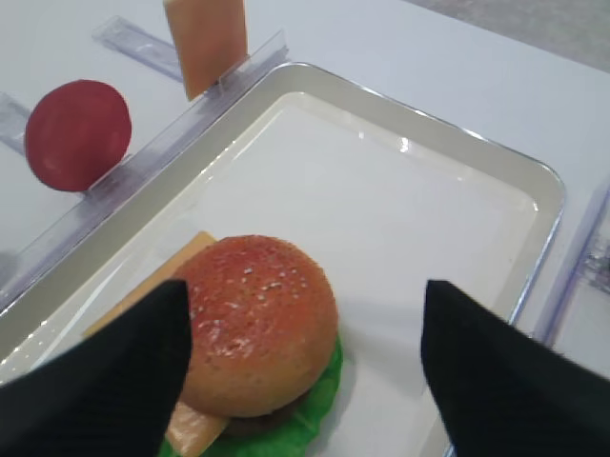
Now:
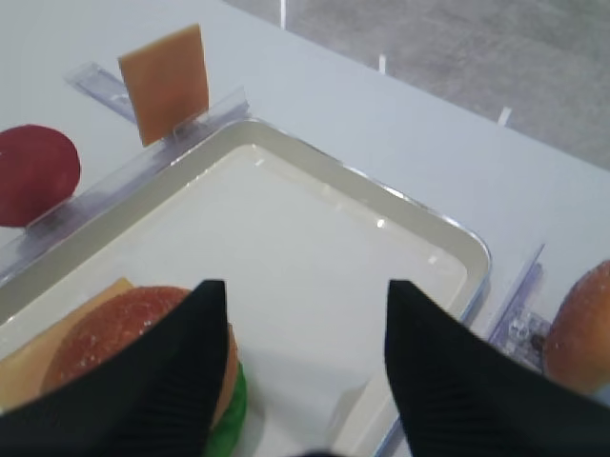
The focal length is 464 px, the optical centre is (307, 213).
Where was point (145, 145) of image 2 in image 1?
[190, 99]
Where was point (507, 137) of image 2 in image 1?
[561, 65]
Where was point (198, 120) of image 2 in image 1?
[240, 69]
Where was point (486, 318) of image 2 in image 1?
[561, 250]
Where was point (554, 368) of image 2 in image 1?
out of view
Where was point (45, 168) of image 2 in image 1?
[98, 128]
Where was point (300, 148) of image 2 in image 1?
[351, 90]
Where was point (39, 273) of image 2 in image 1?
[108, 235]
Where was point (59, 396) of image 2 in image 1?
on the gripper
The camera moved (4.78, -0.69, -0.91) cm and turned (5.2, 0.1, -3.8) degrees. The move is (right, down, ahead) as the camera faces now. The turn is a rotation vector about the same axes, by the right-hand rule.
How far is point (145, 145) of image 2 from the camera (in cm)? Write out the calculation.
In image 1: (190, 99)
Lens distortion: small
Without the rotation = (190, 99) rotated by (-5.2, -0.1, 3.8) degrees = (198, 135)
Parallax in x = 198 − 145 = 53 px
Pixels from centre = 198 − 307 = -109 px
Depth = (focal length × move right − pixels from centre × move ahead) ÷ parallax = (464 × 4.78 − (-109) × (-0.91)) ÷ 53 = (2217.92 − 99.19) ÷ 53 = 2118.73 ÷ 53 = 40.0 cm
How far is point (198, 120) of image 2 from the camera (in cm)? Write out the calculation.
In image 1: (240, 69)
Lens distortion: small
Without the rotation = (240, 69) rotated by (-5.2, -0.1, 3.8) degrees = (249, 110)
Parallax in x = 249 − 198 = 51 px
Pixels from centre = 249 − 307 = -58 px
Depth = (focal length × move right − pixels from centre × move ahead) ÷ parallax = (464 × 4.78 − (-58) × (-0.91)) ÷ 51 = (2217.92 − 52.78) ÷ 51 = 2165.14 ÷ 51 = 42.5 cm
